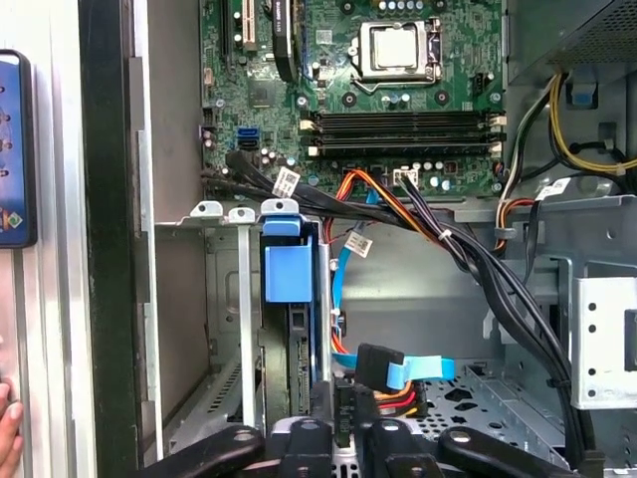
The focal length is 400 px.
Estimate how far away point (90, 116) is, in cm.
16.4
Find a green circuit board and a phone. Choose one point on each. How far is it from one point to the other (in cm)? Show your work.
Green circuit board: pixel (244, 94), depth ≈ 31.8 cm
Phone: pixel (18, 214), depth ≈ 33.2 cm
Difference across the image ≈ 21.8 cm
Depth difference = 33.2 - 31.8 = 1.4 cm
Total distance = √(difference across the image² + depth difference²) = √(21.8² + 1.4²) = 21.8 cm
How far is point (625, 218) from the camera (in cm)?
19.0
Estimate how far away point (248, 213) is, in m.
0.18
